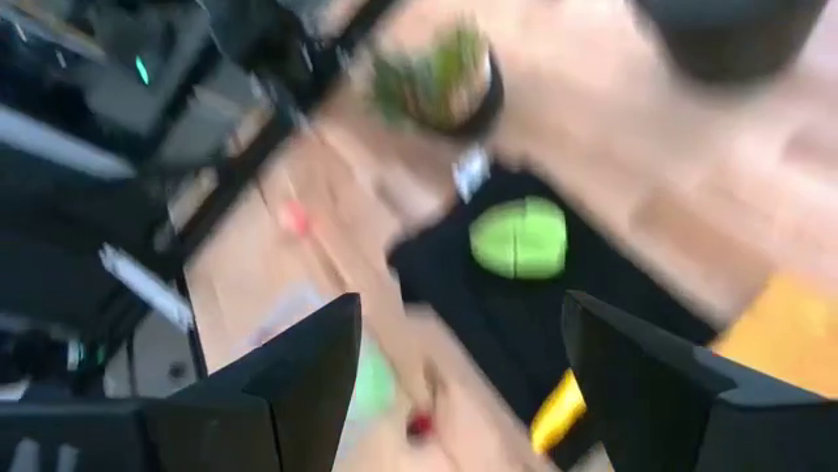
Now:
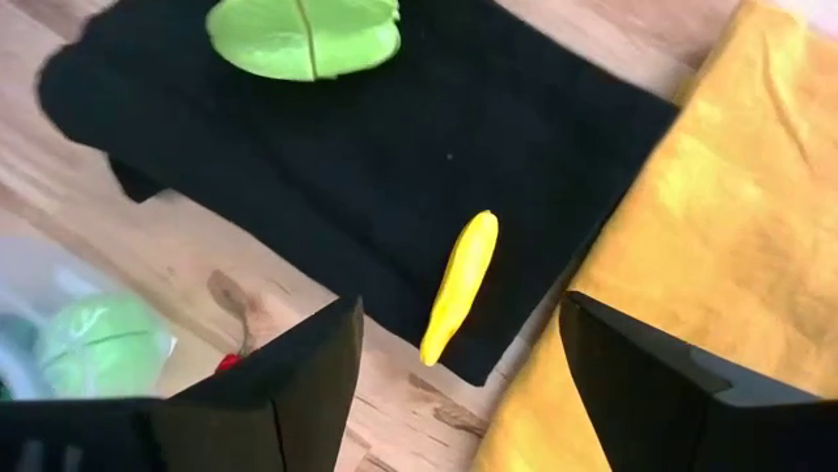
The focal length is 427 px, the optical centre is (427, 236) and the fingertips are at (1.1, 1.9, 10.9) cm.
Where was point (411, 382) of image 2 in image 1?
[524, 469]
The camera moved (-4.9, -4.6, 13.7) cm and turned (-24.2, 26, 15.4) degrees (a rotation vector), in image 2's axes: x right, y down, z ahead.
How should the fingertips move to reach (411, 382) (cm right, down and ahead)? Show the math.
In image 1: (524, 469)
Lens distortion: small
Corrected for the turn = (524, 469) rotated by (24.2, -26, -15.4) degrees = (355, 262)
Parallax in y = 262 - 382 = -120 px
Pixels from centre = 262 - 236 = 26 px
Depth = (focal length · move down - pixels from centre · move ahead) / parallax = (427 · (-4.6) - 26 · 13.7) / (-120) = (-1964.2 - 356.2) / (-120) = -2320.4 / (-120) = 19.3 cm
Right of the camera = (x - centre x) · depth / focal length = (411 - 427) · 19.3 / 427 = -0.7 cm
Down from the camera = (y - centre y) · depth / focal length = (382 - 236) · 19.3 / 427 = 6.6 cm
Offset = (right, down, depth) - fingertips = (-0.7, 6.6, 19.3) - (1.1, 1.9, 10.9) = (-1.8, 4.7, 8.4) cm
Between the fingers? no
